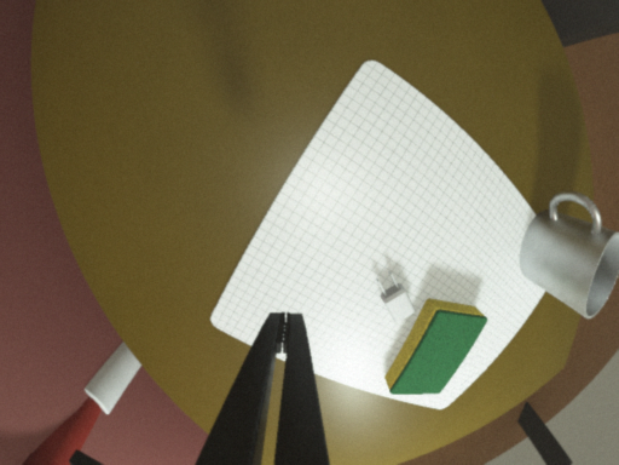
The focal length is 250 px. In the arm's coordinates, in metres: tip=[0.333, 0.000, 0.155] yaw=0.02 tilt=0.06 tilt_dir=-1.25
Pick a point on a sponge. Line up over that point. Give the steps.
Sponge: at (434, 348)
Where the gripper would land: (291, 262)
Gap right in the picture ≈ 0.141 m
Gap up in the picture ≈ -0.084 m
Picture right, in the arm's axes = (cos(yaw), sin(yaw)) = (cos(0.02), sin(0.02)) = (1.000, 0.020)
Picture up, in the arm's axes = (-sin(yaw), cos(yaw)) = (-0.020, 1.000)
Move = gap right · picture right + gap up · picture up = 0.141 · (1.000, 0.020) + (-0.084) · (-0.020, 1.000) = (0.143, -0.081) m
Target = tip + move = (0.333, 0.000) + (0.143, -0.081) = (0.476, -0.081) m
Length of the move = √(0.143² + (-0.081)²) = 0.164 m
Already lined up (within 0.02 m)? 0.164 ≥ 0.02, so no
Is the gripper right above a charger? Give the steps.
Charger: at (397, 300)
Where the gripper would land: (291, 262)
Gap right in the picture ≈ 0.092 m
Gap up in the picture ≈ -0.030 m
Picture right, in the arm's axes = (cos(yaw), sin(yaw)) = (cos(0.02), sin(0.02)) = (1.000, 0.020)
Picture up, in the arm's axes = (-sin(yaw), cos(yaw)) = (-0.020, 1.000)
Move = gap right · picture right + gap up · picture up = 0.092 · (1.000, 0.020) + (-0.030) · (-0.020, 1.000) = (0.093, -0.028) m
Target = tip + move = (0.333, 0.000) + (0.093, -0.028) = (0.426, -0.028) m
Length of the move = √(0.093² + (-0.028)²) = 0.097 m
Lined up (within 0.02 m)? 0.097 ≥ 0.02, so no
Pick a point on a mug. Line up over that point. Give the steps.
Mug: at (571, 256)
Where the gripper would land: (291, 262)
Gap right in the picture ≈ 0.261 m
Gap up in the picture ≈ 0.026 m
Picture right, in the arm's axes = (cos(yaw), sin(yaw)) = (cos(0.02), sin(0.02)) = (1.000, 0.020)
Picture up, in the arm's axes = (-sin(yaw), cos(yaw)) = (-0.020, 1.000)
Move = gap right · picture right + gap up · picture up = 0.261 · (1.000, 0.020) + 0.026 · (-0.020, 1.000) = (0.260, 0.031) m
Target = tip + move = (0.333, 0.000) + (0.260, 0.031) = (0.593, 0.031) m
Length of the move = √(0.260² + 0.031²) = 0.262 m
Already lined up (within 0.02 m)? 0.262 ≥ 0.02, so no
